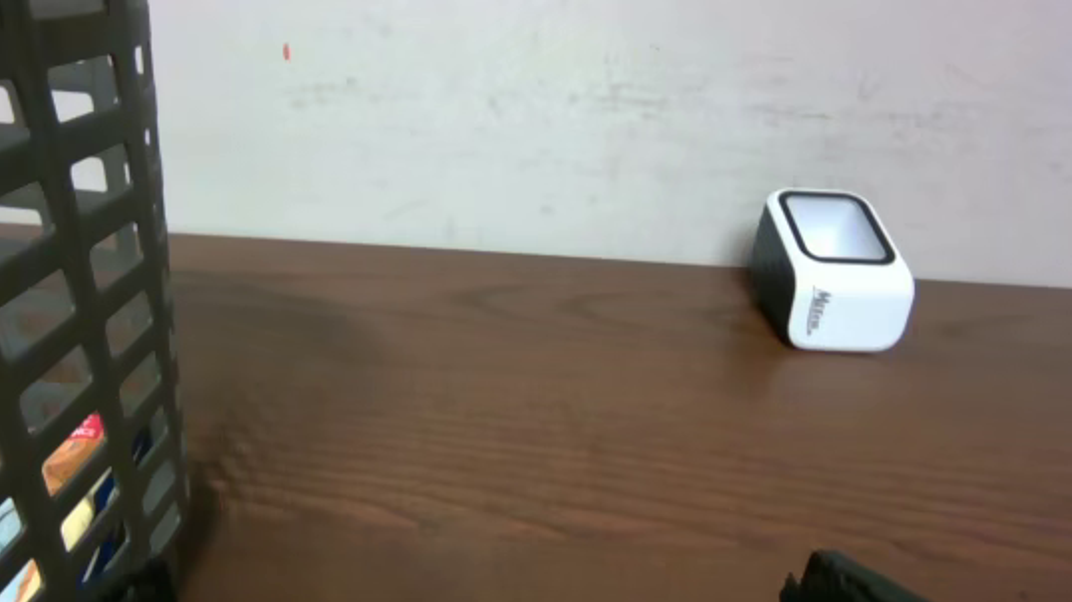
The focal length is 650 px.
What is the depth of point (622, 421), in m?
0.399
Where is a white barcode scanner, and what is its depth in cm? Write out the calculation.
Position in the image: (825, 262)
Edge pixels: (749, 267), (909, 274)
Apparent size = sqrt((909 - 749)^2 + (274 - 267)^2) = 160 px
Actual size: about 11.4 cm
Distance from the camera = focal length * actual size / apparent size = 650 * 11.4 / 160 = 46.3 cm
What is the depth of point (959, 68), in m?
0.500
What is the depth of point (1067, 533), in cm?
33.4
